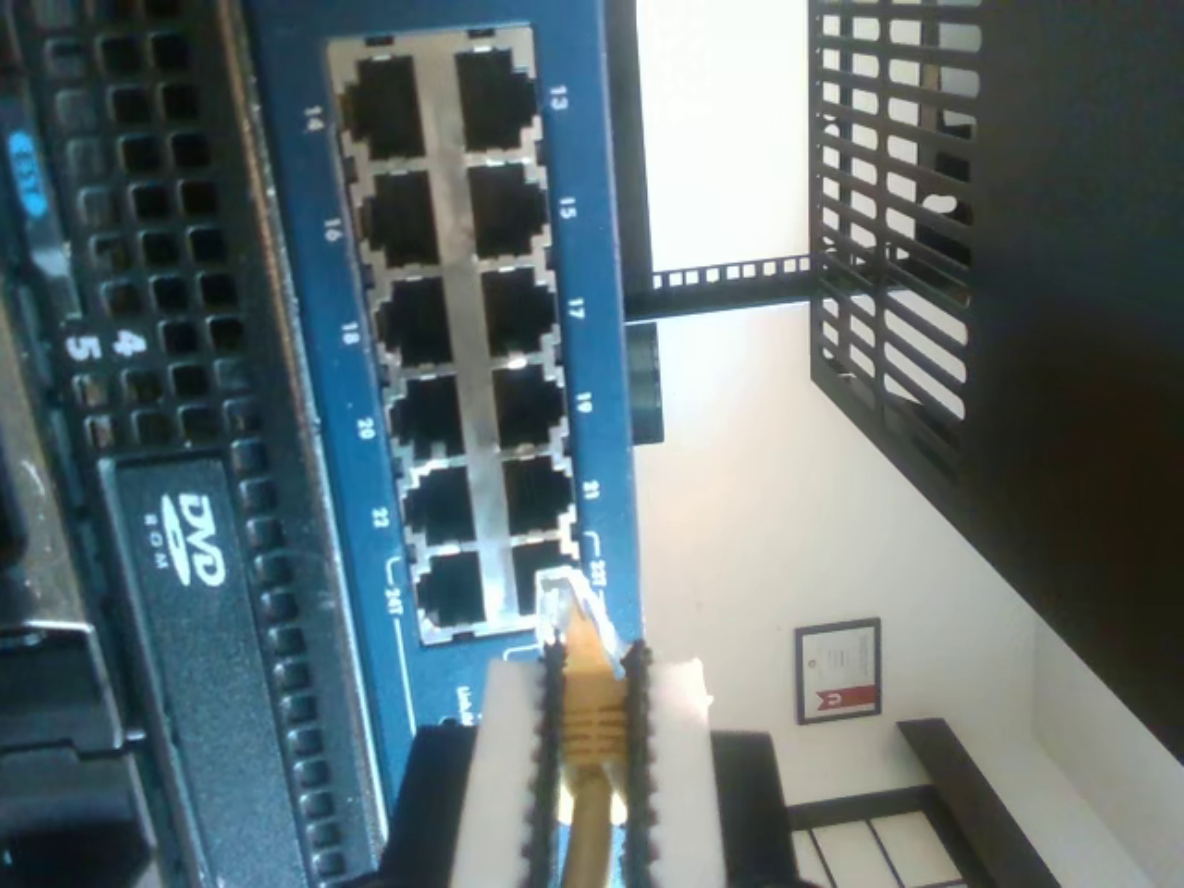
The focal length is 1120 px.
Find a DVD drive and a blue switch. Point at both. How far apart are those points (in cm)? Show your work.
DVD drive: pixel (195, 557), depth ≈ 15.0 cm
Blue switch: pixel (444, 333), depth ≈ 15.5 cm
Offset in the image plane ≈ 4.4 cm
Depth offset = 15.5 − 15.0 = 0.5 cm
Distance = √(offset in the image plane² + depth offset²) = √(4.4² + 0.5²) = 4.4 cm
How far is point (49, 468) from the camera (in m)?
0.141
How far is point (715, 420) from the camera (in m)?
3.002
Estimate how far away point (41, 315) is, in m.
0.135
